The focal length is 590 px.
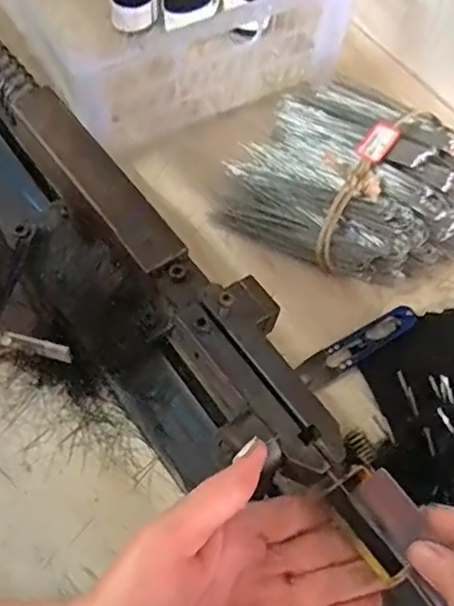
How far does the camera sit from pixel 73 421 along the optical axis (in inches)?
17.90

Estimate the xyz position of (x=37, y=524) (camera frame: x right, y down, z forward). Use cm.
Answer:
(-14.3, 16.8, 41.4)

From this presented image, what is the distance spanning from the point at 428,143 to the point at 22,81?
0.341 m

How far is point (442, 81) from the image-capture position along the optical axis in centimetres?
63.4

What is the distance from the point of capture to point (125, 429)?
453 millimetres

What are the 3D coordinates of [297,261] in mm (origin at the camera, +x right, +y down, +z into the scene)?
(58, -30, 534)

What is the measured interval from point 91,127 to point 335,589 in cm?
43.4

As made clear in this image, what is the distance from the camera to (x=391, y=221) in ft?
1.730

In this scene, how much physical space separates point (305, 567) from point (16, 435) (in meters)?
0.269

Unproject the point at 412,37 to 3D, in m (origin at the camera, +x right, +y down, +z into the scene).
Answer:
(0.173, -0.245, 0.637)

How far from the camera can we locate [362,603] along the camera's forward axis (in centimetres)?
27.0

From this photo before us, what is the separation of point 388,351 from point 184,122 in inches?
11.58

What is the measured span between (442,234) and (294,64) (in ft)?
0.723

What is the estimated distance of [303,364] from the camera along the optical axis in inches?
19.08

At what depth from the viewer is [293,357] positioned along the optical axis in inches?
19.09

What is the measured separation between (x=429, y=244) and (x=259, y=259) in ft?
0.473

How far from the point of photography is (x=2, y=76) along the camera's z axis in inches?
16.17

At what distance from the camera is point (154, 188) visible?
574 mm
